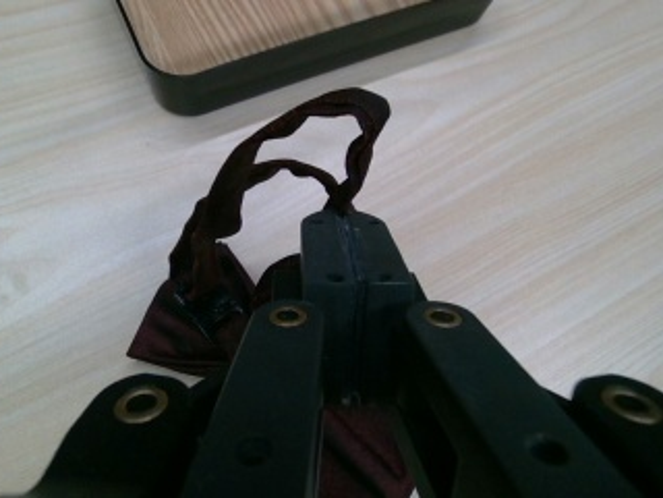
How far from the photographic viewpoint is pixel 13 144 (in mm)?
195

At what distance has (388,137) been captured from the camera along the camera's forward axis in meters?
0.230

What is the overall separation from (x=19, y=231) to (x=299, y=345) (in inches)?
6.84

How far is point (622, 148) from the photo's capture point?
25.6cm

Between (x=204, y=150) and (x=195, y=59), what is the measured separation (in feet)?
0.152

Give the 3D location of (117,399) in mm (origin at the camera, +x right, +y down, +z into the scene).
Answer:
(-29, 21, 60)

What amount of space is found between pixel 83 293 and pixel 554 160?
240 mm

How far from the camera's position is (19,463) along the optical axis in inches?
6.32

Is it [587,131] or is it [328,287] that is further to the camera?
[587,131]

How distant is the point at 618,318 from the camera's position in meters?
0.224

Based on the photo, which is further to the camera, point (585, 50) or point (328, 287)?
point (585, 50)

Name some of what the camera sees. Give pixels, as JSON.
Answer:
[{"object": "dark red bow tie", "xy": [212, 301]}]

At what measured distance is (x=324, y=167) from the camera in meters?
0.219

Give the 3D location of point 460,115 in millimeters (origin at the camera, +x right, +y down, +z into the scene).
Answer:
(69, -71, 243)

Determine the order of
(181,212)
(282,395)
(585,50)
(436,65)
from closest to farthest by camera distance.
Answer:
(282,395) < (181,212) < (436,65) < (585,50)

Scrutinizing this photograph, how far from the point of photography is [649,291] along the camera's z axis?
232 mm

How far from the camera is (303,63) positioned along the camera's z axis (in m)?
0.217

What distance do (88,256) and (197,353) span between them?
0.210 feet
